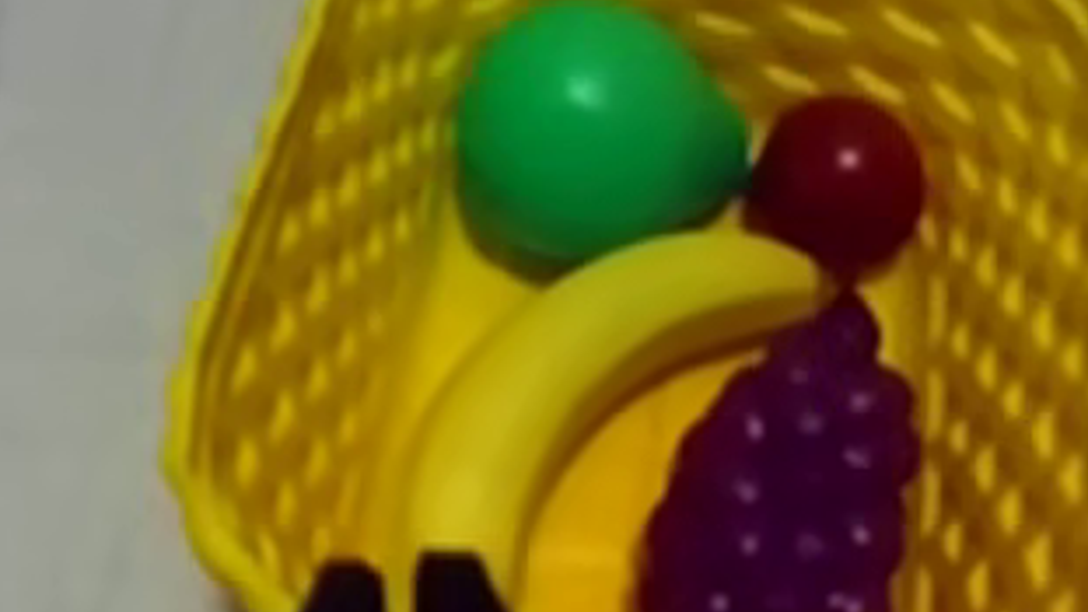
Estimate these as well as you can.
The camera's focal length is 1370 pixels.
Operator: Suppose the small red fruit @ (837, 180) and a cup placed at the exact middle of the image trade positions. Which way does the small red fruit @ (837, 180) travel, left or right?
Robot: left
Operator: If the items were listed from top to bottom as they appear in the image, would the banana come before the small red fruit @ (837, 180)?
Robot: no
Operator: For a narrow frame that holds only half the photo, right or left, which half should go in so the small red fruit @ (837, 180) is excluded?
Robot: left
